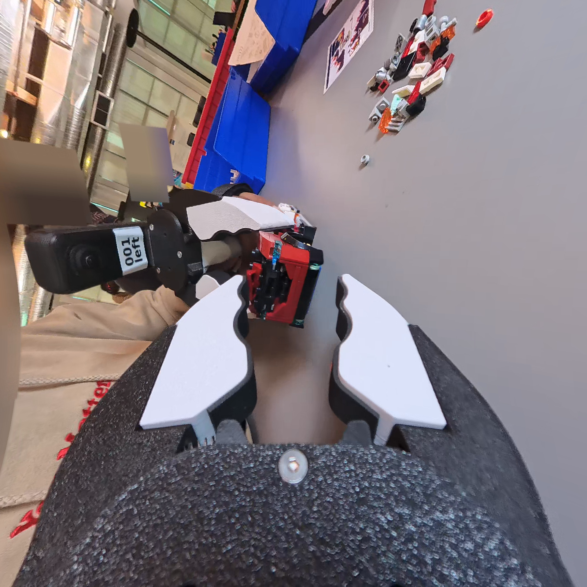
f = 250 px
the spot at 73,392–the grey stud located at 365,159 distance: 35.9 cm
distance from the spot at 474,160 to the printed leaflet located at 349,47: 29.1 cm
estimated depth of the grey stud located at 365,159: 21.4 cm
range the spot at 346,66 to the spot at 455,146: 24.5 cm
